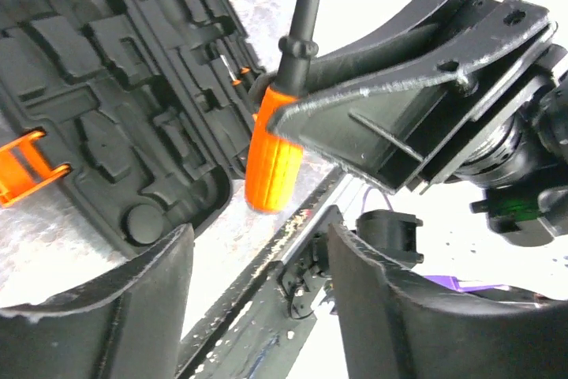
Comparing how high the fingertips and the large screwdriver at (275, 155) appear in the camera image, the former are lower.
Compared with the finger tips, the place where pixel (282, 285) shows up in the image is lower.
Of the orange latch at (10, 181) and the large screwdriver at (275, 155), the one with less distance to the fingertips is the large screwdriver.
